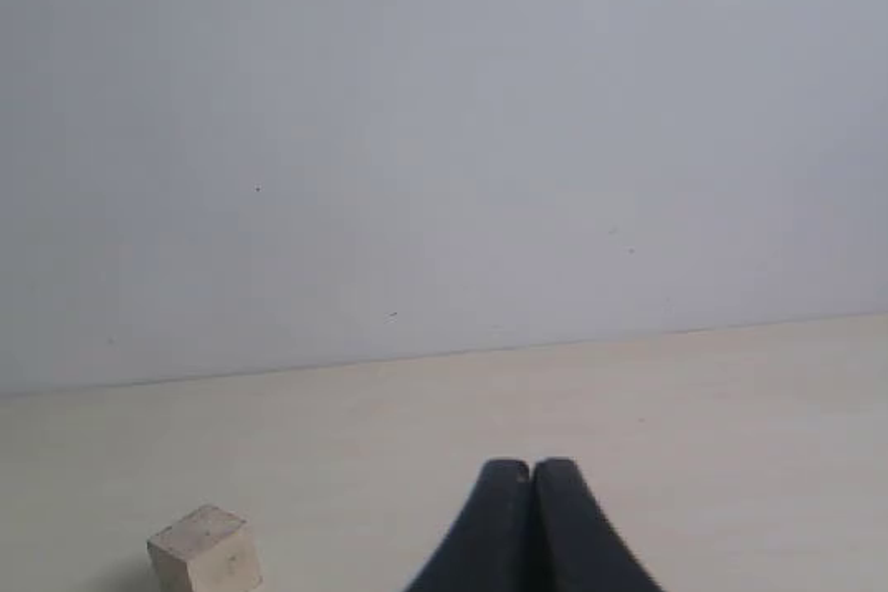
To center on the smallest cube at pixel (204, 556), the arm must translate left.
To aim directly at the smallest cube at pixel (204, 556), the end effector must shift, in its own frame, down.
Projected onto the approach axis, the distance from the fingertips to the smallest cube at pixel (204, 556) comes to 10 inches.
